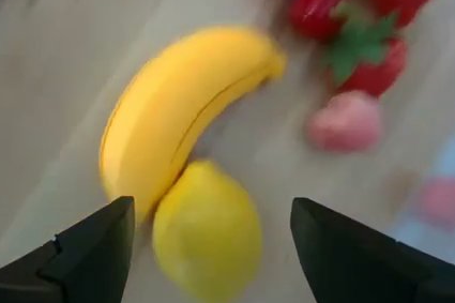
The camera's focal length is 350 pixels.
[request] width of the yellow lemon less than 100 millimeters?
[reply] yes
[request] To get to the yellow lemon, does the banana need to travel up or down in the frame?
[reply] down
